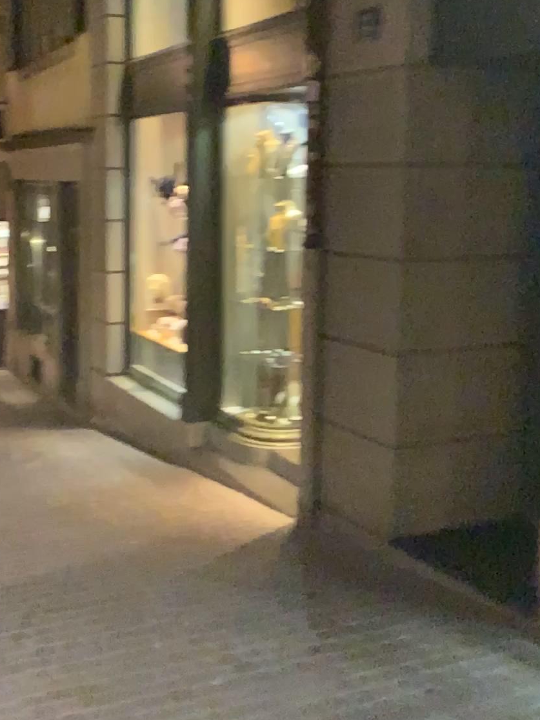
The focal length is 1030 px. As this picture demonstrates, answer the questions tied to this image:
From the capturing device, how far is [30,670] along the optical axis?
3980mm

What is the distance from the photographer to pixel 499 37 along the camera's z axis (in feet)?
15.0

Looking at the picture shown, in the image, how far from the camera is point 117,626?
4417 millimetres

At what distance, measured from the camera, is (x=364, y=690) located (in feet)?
12.4

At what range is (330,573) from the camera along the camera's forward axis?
5.03 meters

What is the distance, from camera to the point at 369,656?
4.09 m

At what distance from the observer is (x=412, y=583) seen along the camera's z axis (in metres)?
4.87

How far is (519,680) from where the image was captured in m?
3.85
